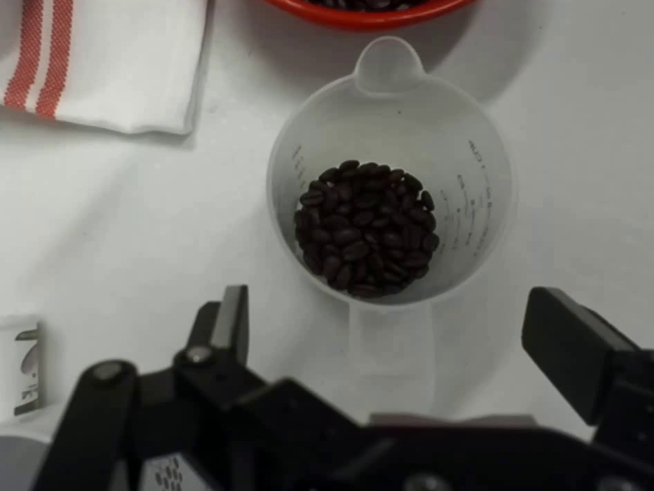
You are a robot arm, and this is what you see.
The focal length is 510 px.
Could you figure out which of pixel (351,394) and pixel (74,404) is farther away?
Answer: Pixel (351,394)
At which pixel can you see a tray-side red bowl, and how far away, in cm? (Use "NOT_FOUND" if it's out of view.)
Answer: (374,21), 22.7cm
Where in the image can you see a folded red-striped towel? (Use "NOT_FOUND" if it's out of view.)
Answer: (122,73)
